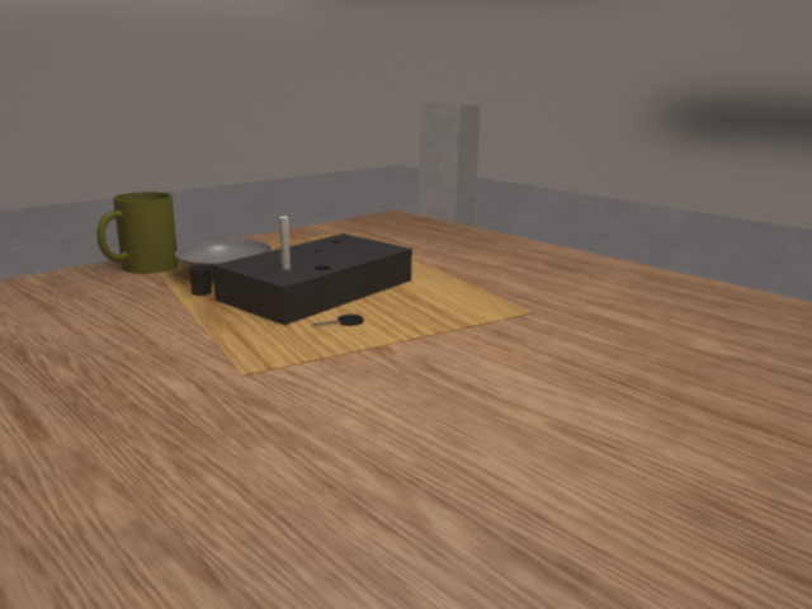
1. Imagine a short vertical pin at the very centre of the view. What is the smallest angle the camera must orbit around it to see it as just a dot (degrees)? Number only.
71
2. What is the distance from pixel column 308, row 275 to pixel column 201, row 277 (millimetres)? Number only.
148
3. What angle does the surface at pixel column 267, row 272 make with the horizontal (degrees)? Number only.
0
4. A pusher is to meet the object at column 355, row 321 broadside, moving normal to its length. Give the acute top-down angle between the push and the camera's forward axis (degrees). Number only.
26
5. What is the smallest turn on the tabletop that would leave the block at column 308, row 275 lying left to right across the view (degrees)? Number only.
51
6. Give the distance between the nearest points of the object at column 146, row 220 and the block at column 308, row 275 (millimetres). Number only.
148
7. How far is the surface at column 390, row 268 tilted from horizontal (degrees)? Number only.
90
